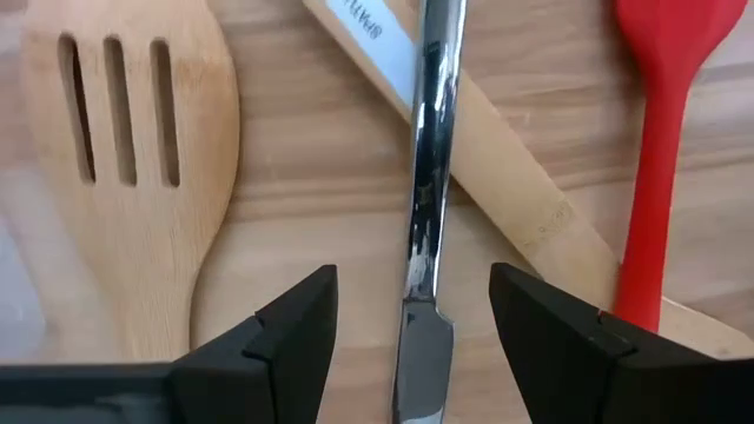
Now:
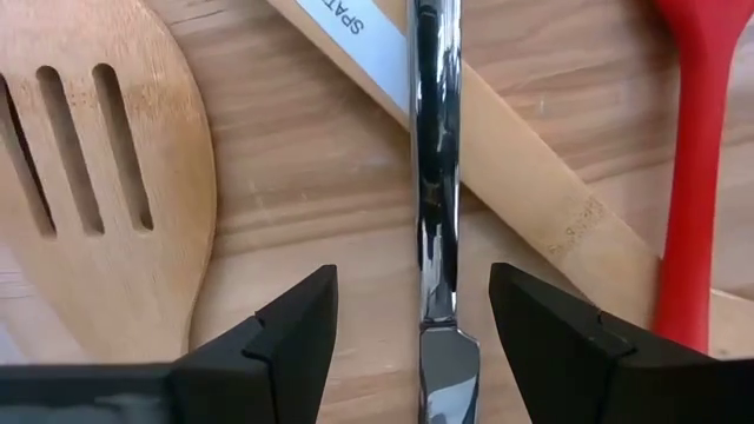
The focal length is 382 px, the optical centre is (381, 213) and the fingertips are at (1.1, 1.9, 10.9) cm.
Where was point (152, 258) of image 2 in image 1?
[174, 211]
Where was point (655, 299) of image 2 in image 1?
[615, 299]
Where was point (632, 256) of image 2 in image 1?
[596, 258]
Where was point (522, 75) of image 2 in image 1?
[514, 90]
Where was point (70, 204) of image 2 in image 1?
[111, 156]
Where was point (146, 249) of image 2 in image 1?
[170, 202]
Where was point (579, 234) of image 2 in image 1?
[550, 233]
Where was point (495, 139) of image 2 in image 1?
[485, 141]
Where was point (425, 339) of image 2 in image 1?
[406, 317]
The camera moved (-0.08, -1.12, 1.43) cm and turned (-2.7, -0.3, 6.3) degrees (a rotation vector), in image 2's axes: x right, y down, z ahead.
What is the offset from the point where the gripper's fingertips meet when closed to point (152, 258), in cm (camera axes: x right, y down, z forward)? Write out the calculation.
Same point in image 1: (174, 211)
Lens distortion: small
Without the rotation = (174, 211) rotated by (2.7, 0.3, -6.3) degrees = (177, 216)
Disparity in y = 216 − 258 = -42 px
Pixels from centre = 216 − 213 = 3 px
Depth = (focal length × move down − pixels from centre × move ahead) ÷ disparity = (382 × (-1.12) − 3 × 1.43) ÷ (-42) = (-427.84 − 4.29) ÷ (-42) = -432.13 ÷ (-42) = 10.3 cm
Right of the camera = (x − centre x) × depth ÷ focal length = (152 − 381) × 10.3 ÷ 382 = -6.2 cm
Down from the camera = (y − centre y) × depth ÷ focal length = (258 − 213) × 10.3 ÷ 382 = 1.2 cm
Offset = (right, down, depth) − fingertips = (-6.2, 1.2, 10.3) − (1.1, 1.9, 10.9) = (-7.3, -0.7, -0.6) cm
Would closing now pinch that exact spot? no
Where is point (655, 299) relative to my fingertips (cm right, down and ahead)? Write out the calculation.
Same point in image 1: (615, 299)
Lens distortion: small
Without the rotation = (615, 299) rotated by (2.7, 0.3, -6.3) degrees = (623, 254)
Disparity in y = 254 − 299 = -45 px
Pixels from centre = 254 − 213 = 41 px
Depth = (focal length × move down − pixels from centre × move ahead) ÷ disparity = (382 × (-1.12) − 41 × 1.43) ÷ (-45) = (-427.84 − 58.63) ÷ (-45) = -486.47 ÷ (-45) = 10.8 cm
Right of the camera = (x − centre x) × depth ÷ focal length = (655 − 381) × 10.8 ÷ 382 = 7.7 cm
Down from the camera = (y − centre y) × depth ÷ focal length = (299 − 213) × 10.8 ÷ 382 = 2.4 cm
Offset = (right, down, depth) − fingertips = (7.7, 2.4, 10.8) − (1.1, 1.9, 10.9) = (6.6, 0.5, -0.1) cm
Would closing now pinch that exact spot? no
